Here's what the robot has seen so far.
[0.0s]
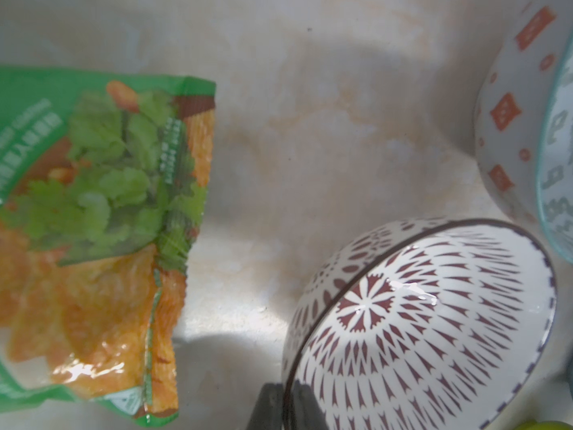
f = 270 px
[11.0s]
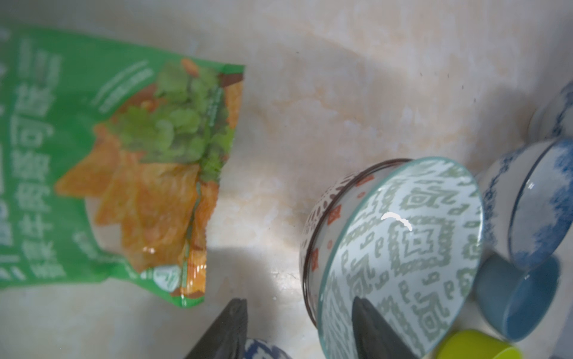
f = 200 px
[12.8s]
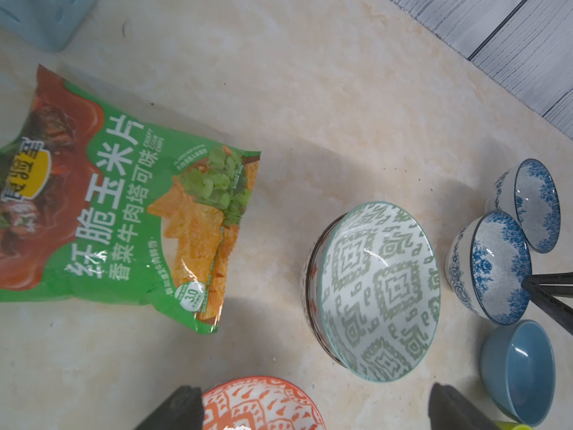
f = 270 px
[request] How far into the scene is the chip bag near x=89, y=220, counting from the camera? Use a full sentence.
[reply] The chip bag near x=89, y=220 has a depth from the camera of 15.7 cm.
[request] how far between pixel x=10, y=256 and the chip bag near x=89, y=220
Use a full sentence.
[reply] Measured in 3D, the distance from pixel x=10, y=256 to the chip bag near x=89, y=220 is 3.7 cm.
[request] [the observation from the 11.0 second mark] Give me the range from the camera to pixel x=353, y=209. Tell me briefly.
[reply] In camera coordinates, pixel x=353, y=209 has a depth of 8.5 cm.
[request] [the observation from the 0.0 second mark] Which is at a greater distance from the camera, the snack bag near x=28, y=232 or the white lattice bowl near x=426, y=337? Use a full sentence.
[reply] Of the snack bag near x=28, y=232 and the white lattice bowl near x=426, y=337, the one farther from the camera is the white lattice bowl.
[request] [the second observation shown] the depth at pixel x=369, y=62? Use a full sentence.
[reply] Seen from the camera, pixel x=369, y=62 lies at a depth of 15.4 cm.
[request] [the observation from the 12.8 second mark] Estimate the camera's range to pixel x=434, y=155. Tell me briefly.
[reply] The photo places pixel x=434, y=155 at a depth of 34.9 cm.
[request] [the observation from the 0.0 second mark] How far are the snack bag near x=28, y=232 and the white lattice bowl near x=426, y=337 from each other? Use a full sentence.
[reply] The distance from the snack bag near x=28, y=232 to the white lattice bowl near x=426, y=337 is 16.1 cm.
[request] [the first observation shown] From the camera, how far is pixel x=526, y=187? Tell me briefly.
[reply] Measured from the camera, pixel x=526, y=187 is 9.4 cm away.
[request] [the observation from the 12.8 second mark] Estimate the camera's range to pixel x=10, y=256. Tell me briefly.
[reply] From the lens, pixel x=10, y=256 is about 14.7 cm away.
